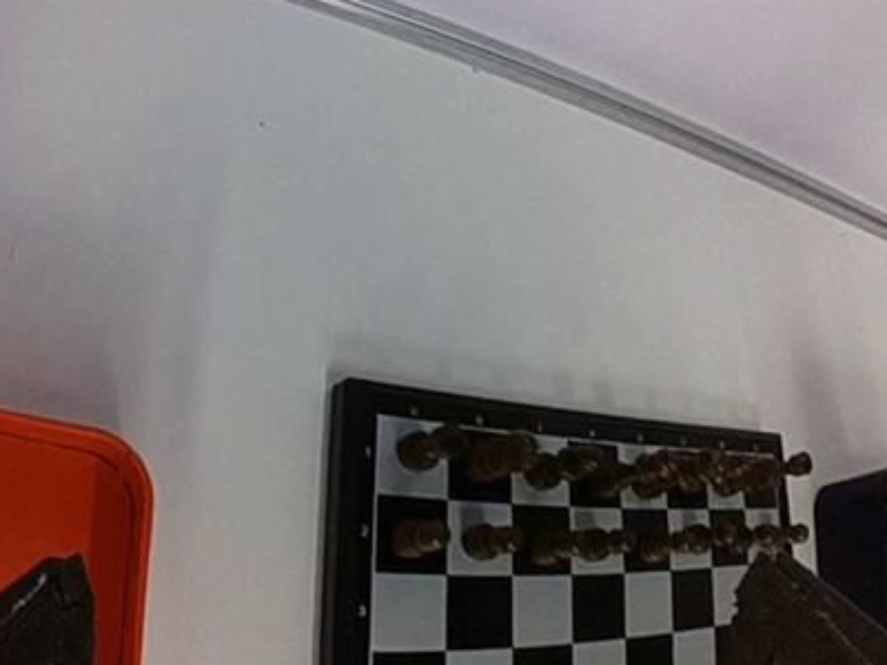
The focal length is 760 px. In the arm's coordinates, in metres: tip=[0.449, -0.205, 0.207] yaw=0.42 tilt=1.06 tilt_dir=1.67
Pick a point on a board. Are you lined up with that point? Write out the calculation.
Board: pixel (508, 663)
Spot straight below the gripper: (152, 602)
Gap right in the image ≈ 0.142 m
Gap up in the image ≈ -0.020 m
Image right, in the arm's axes = (cos(yaw), sin(yaw)) = (cos(0.42), sin(0.42)) = (0.913, 0.408)
Image up, in the arm's axes = (-sin(yaw), cos(yaw)) = (-0.408, 0.913)
Move = gap right * image right + gap up * image up = 0.142 * (0.913, 0.408) + (-0.020) * (-0.408, 0.913) = (0.138, 0.040) m
Target = tip + move = (0.449, -0.205) + (0.138, 0.040) = (0.587, -0.165) m
Distance to move = sqrt(0.138^2 + 0.040^2) = 0.144 m
Lined up (within 0.02 m)? 0.144 >= 0.02, so no
